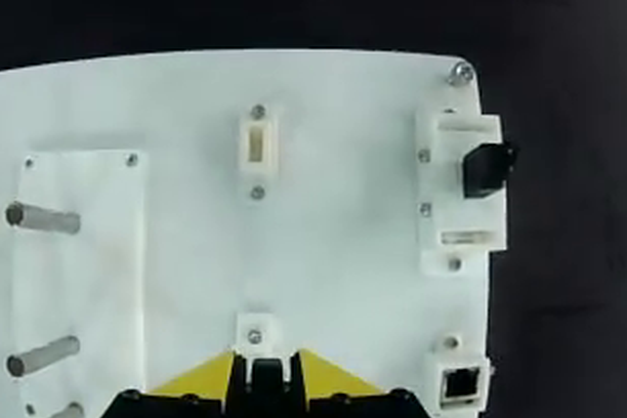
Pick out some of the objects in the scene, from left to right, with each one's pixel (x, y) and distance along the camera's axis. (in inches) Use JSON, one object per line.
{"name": "metal peg", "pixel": [19, 365], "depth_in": 4.5}
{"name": "metal peg", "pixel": [25, 216], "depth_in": 4.8}

